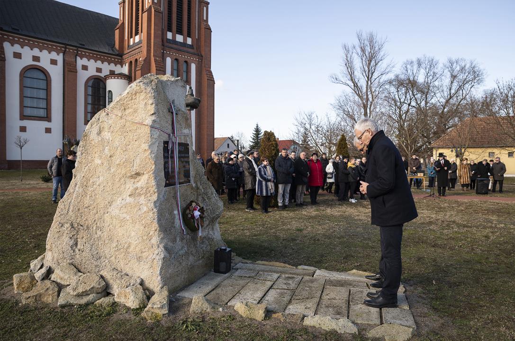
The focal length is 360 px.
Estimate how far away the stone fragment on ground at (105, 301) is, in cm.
384.2
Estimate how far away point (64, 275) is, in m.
4.227
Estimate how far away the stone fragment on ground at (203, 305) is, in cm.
361.9
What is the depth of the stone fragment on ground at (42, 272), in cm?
431.2
